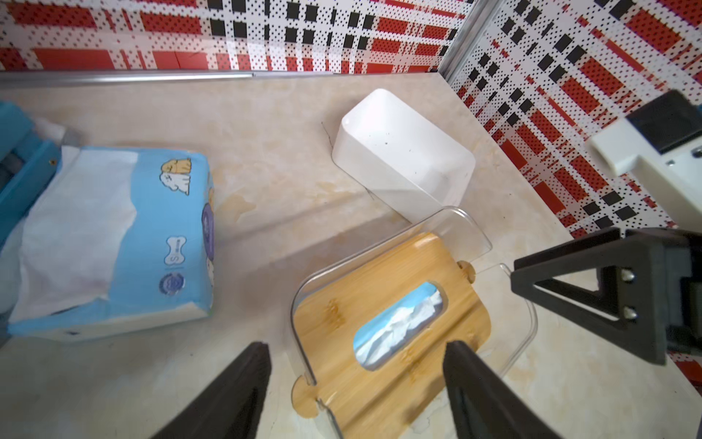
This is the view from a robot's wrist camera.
Query: In a horizontally flipped, selfie-style version of this photo, is the tissue box at (x=159, y=291) on the left or right? Return JSON.
Result: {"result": "right"}
Query: Someone sees this photo reflected in a mirror. Which half, left or right, should they look at to find the part of the tissue box at (x=159, y=291)? Return JSON.
Result: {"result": "right"}
